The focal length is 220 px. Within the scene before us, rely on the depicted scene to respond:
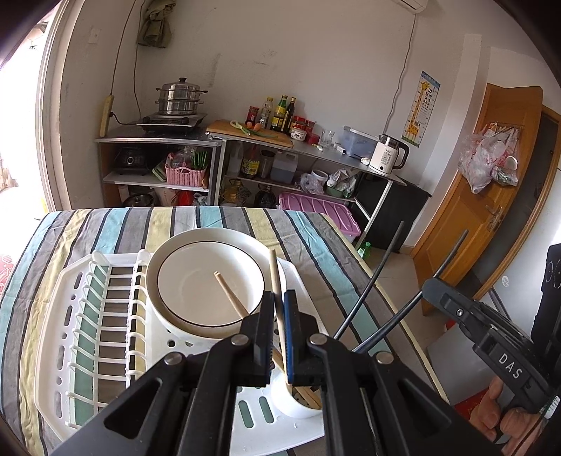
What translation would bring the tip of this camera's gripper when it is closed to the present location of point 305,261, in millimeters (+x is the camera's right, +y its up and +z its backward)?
(53, -3, -267)

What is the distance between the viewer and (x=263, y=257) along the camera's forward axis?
0.262 meters

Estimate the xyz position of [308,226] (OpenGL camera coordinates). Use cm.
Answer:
(7.1, 3.4, -49.4)

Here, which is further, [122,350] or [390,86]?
[390,86]

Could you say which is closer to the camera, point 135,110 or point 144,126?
point 144,126

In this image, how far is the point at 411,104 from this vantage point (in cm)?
122.6

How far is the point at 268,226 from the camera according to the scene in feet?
1.483

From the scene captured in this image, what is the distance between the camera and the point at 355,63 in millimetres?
1052

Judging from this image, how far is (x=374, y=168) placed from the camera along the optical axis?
3.758 feet

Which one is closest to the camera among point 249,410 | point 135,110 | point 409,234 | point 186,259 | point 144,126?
point 249,410

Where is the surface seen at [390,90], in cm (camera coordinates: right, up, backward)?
(85.5, 114.1, -116.7)

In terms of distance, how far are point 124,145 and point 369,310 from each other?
1380 millimetres

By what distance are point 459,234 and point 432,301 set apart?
5.552ft

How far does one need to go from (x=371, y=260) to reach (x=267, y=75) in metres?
1.616

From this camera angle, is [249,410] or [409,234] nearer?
[249,410]

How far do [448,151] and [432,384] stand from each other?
192.8 centimetres

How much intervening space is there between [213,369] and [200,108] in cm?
152.6

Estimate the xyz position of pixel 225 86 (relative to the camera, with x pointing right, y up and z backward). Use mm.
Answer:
(-335, 1008, -1110)

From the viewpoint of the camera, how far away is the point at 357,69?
1.081m

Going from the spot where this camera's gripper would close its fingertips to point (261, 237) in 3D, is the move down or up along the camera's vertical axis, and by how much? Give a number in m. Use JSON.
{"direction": "up", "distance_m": 0.041}

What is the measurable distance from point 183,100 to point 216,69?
40.4 centimetres

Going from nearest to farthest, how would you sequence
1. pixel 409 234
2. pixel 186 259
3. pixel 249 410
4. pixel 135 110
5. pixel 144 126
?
1. pixel 249 410
2. pixel 186 259
3. pixel 144 126
4. pixel 135 110
5. pixel 409 234

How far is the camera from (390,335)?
30.0 cm

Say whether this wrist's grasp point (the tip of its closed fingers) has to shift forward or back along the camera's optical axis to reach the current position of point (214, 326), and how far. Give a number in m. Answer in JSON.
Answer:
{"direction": "forward", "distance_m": 0.048}

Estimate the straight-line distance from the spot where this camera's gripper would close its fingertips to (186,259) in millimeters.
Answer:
154

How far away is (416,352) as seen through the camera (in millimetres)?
280

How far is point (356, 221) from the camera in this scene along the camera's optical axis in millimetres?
1534
